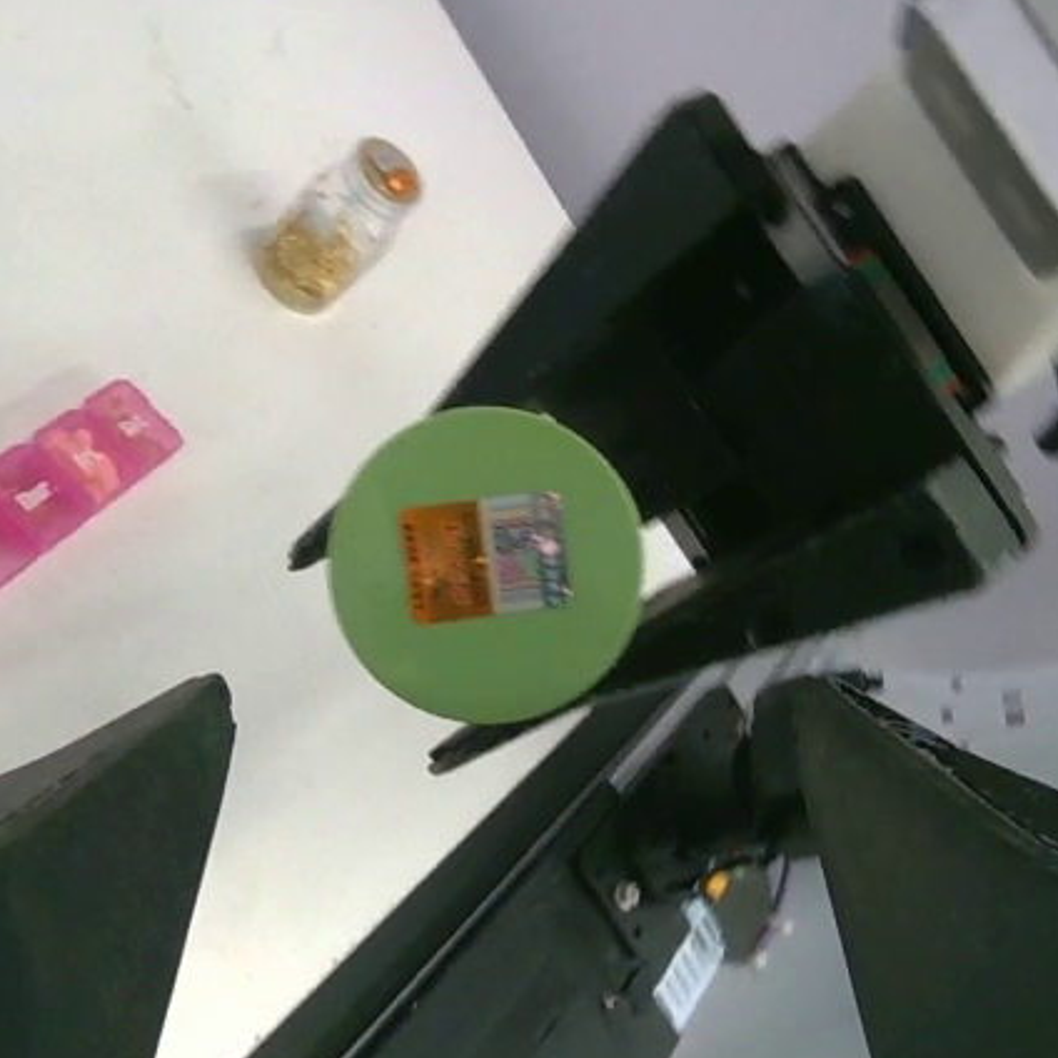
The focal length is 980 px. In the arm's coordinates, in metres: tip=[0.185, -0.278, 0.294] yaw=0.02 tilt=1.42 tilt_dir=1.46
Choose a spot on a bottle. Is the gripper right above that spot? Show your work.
Bottle: pixel (330, 238)
Spot straight below the gripper: (510, 697)
Gap right in the picture ≈ 0.072 m (measured in the arm's xy plane; from this camera angle, the point appears left of the landing spot)
Gap up in the picture ≈ 0.334 m
Picture right, in the arm's axes = (cos(yaw), sin(yaw)) = (cos(0.02), sin(0.02)) = (1.000, 0.020)
Picture up, in the arm's axes = (-sin(yaw), cos(yaw)) = (-0.020, 1.000)
Move = gap right × picture right + gap up × picture up = 0.072 × (1.000, 0.020) + 0.334 × (-0.020, 1.000) = (0.065, 0.335) m
Goal = tip + move = (0.185, -0.278) + (0.065, 0.335) = (0.250, 0.057) m
Length of the move = √(0.065² + 0.335²) = 0.341 m
Lined up (within 0.02 m)? 0.341 ≥ 0.02, so no
